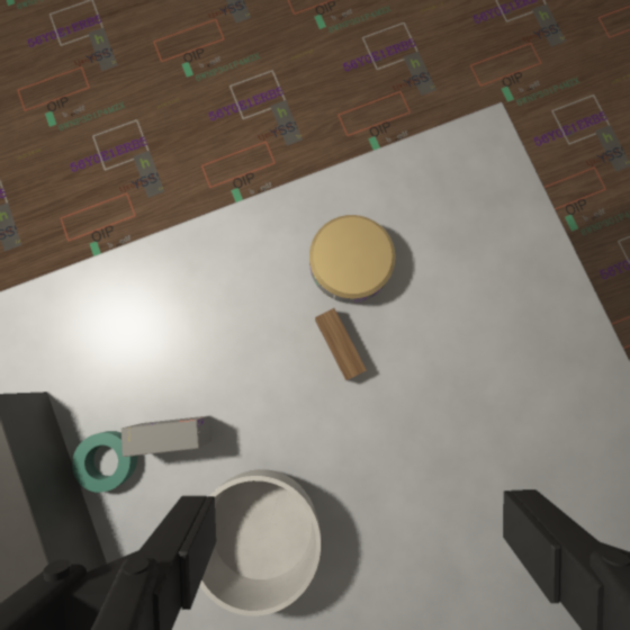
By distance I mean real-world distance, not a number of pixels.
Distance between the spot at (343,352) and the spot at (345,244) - 11 cm
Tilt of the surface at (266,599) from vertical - 2°
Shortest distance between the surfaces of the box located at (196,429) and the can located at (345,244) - 17 cm
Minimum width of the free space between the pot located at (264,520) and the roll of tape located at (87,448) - 8 cm
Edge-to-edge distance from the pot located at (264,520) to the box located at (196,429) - 4 cm
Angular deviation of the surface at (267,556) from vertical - 90°
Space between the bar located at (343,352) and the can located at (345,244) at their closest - 1 cm
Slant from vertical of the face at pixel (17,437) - 0°
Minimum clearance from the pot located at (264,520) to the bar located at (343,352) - 11 cm
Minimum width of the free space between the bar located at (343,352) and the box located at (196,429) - 14 cm
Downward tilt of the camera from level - 82°
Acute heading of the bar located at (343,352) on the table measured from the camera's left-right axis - 63°
